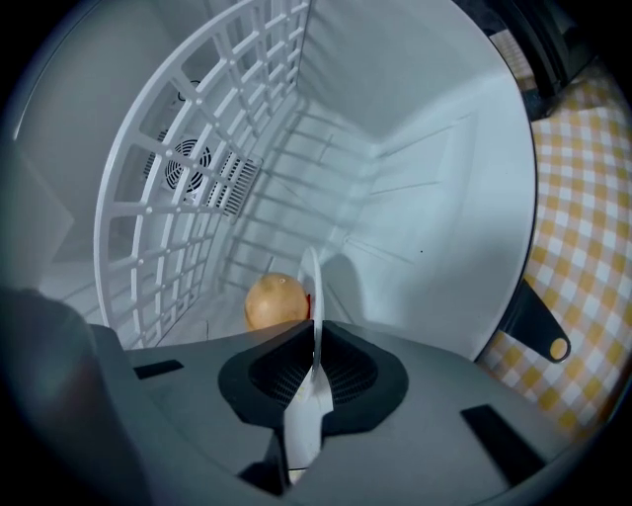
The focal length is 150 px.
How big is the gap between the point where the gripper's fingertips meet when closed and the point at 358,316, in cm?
4.2

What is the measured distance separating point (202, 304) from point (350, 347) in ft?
0.73

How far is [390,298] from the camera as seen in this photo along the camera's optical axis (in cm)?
9.4

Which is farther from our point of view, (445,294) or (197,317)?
(197,317)

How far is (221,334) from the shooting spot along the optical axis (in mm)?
157

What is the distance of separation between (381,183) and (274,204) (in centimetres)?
15.2

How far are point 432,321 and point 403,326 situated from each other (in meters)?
0.02

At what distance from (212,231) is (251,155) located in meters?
0.12

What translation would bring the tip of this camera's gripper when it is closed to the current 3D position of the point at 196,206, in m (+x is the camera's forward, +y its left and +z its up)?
(0.006, 0.106, 0.093)

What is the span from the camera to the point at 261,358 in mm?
56

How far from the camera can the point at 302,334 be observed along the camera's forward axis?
88 millimetres

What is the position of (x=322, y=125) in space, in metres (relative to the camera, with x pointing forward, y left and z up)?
(0.195, -0.008, 0.196)

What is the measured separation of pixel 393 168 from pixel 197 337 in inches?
12.10

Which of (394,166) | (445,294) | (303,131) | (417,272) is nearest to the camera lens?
(445,294)

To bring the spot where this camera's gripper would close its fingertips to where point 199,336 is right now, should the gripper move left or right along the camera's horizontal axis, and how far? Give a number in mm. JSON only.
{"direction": "left", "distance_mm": 133}

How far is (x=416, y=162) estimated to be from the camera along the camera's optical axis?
11.9 centimetres

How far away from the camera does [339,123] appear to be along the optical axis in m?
0.20

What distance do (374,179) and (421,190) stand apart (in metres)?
0.10

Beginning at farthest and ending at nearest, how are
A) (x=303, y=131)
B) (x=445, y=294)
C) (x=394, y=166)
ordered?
(x=303, y=131) → (x=394, y=166) → (x=445, y=294)

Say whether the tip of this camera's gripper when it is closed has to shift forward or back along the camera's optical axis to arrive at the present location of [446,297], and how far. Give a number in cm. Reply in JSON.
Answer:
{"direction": "back", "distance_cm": 4.6}

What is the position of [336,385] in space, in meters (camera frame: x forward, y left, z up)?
(0.083, -0.013, -0.097)

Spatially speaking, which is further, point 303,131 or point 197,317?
point 303,131

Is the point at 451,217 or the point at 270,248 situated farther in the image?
the point at 270,248

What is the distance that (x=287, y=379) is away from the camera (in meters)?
0.08

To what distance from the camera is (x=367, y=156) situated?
0.22 meters

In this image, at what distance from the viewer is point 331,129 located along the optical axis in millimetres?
199

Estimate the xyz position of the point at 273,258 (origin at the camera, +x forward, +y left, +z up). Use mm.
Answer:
(226, 69, -15)
